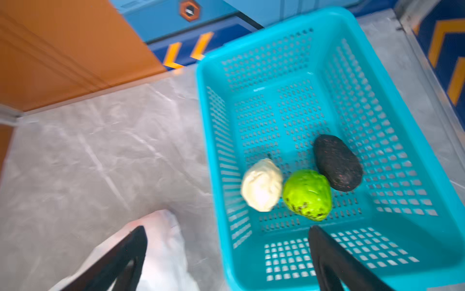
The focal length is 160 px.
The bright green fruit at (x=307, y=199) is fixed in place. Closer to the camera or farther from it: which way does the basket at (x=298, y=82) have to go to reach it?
Closer
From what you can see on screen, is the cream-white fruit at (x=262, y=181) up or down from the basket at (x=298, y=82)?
Down
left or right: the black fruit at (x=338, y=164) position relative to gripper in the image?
Right
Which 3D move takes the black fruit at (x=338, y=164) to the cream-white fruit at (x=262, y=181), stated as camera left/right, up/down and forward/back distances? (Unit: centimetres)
11.4 cm to the left, 2.6 cm down and 0.9 cm forward
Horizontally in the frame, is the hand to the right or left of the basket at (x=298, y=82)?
Left
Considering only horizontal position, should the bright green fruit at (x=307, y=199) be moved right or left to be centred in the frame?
Left
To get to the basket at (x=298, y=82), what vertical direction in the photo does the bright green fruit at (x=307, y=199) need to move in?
Up
